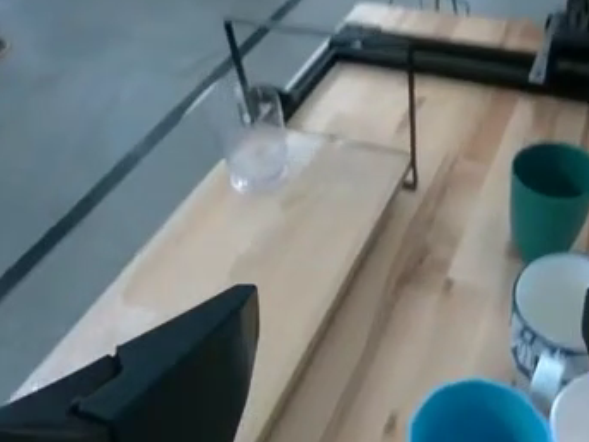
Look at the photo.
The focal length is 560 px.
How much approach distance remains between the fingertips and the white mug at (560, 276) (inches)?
10.9 inches
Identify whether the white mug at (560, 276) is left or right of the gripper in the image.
right
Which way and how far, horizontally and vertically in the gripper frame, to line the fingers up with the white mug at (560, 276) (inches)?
5.1 inches right and 5.1 inches down
